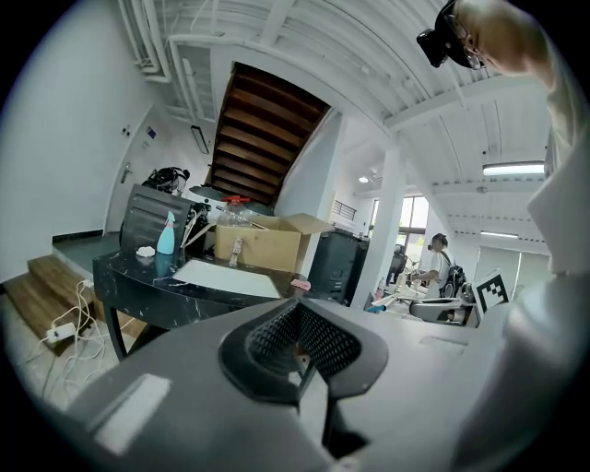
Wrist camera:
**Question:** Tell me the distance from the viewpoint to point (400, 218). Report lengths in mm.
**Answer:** It's 1450 millimetres away.

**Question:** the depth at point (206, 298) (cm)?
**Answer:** I'd say 36.5 centimetres.

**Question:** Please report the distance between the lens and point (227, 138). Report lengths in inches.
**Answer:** Looks like 65.8 inches.

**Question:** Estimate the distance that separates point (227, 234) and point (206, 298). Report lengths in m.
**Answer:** About 0.483 metres, straight-line.

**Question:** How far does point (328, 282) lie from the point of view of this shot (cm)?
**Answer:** It's roughly 139.1 centimetres from the lens.

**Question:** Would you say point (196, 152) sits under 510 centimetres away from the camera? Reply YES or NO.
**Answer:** YES.

